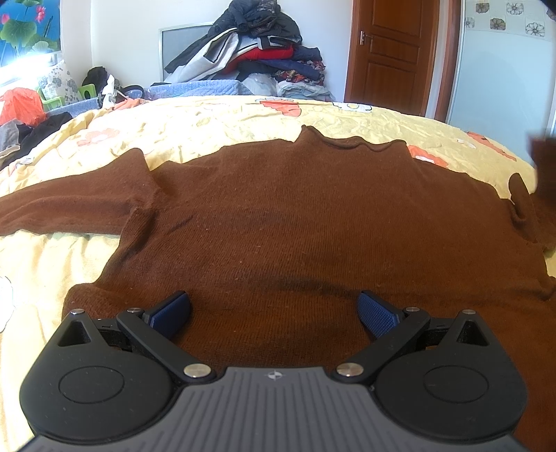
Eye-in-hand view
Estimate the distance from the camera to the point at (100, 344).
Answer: 6.5 centimetres
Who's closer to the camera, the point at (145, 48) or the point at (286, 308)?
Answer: the point at (286, 308)
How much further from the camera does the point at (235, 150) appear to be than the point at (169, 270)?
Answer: 14.0 centimetres
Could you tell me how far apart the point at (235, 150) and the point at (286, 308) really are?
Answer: 21.5 centimetres
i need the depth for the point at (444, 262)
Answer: 16.8 centimetres
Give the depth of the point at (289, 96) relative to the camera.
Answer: 181.5 centimetres
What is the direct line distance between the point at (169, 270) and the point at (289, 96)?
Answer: 198.5 centimetres
